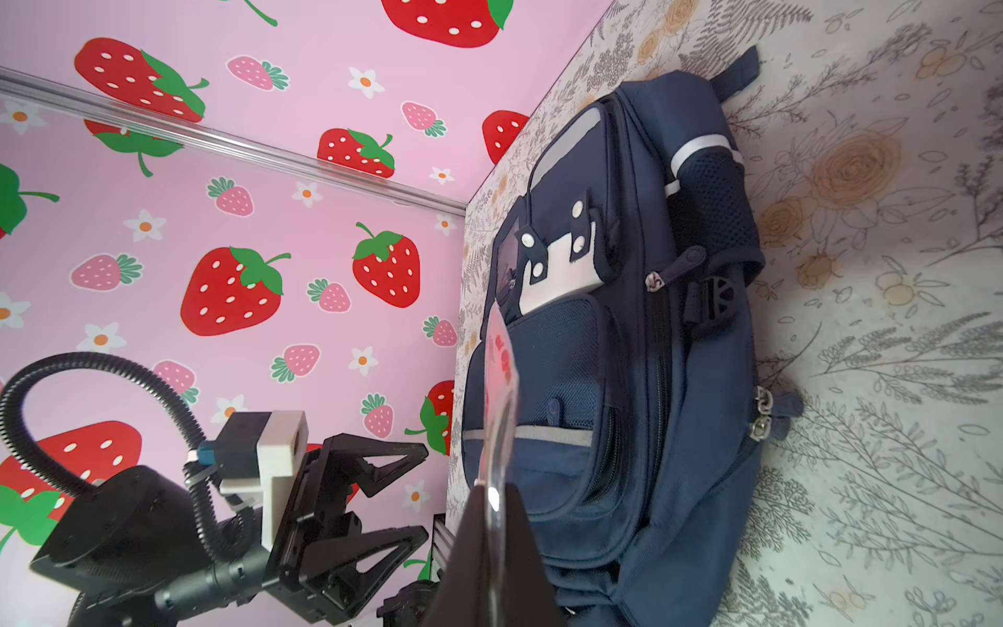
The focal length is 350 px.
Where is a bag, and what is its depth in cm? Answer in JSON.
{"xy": [628, 255], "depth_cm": 26.0}
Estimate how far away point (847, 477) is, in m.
0.18
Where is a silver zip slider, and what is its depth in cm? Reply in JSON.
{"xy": [760, 425], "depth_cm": 19.4}
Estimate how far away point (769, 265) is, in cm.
23.4
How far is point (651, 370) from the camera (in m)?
0.23
